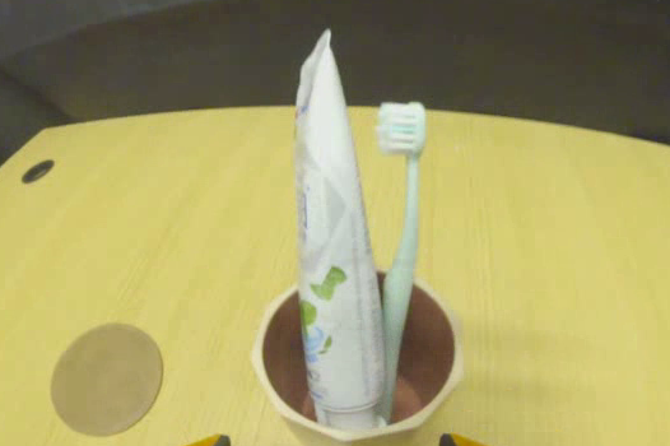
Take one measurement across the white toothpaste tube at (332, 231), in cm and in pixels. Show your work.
True span: about 2.2 cm
Opposite edges: (297, 236), (367, 228)
Span in pixels = sqrt((367 - 297)^2 + (236 - 228)^2) = 70 px
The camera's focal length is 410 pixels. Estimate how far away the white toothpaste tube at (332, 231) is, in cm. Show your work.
Distance = focal length * true span / span in pixels = 410 * 2.2 / 70 = 12.9 cm
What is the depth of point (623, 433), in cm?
18.0
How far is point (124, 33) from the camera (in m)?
0.369
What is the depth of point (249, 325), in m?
0.254
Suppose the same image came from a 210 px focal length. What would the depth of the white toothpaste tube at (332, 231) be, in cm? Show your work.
Distance = focal length * true span / span in pixels = 210 * 2.2 / 70 = 6.6 cm
